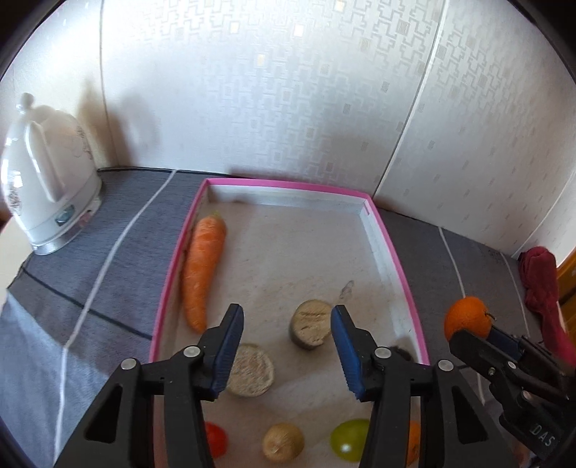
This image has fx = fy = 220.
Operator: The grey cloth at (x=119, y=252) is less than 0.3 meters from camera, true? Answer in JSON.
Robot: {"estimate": true}
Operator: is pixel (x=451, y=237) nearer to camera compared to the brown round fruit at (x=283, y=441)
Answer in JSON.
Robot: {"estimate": false}
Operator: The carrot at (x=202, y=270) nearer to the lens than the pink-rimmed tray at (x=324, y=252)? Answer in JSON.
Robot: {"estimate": true}
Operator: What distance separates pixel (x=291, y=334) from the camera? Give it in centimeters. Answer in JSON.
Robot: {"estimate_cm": 15}
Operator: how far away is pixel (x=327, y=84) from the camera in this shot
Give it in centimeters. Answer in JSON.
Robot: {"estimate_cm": 17}
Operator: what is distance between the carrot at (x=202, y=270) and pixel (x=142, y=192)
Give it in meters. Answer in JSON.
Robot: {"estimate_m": 0.17}
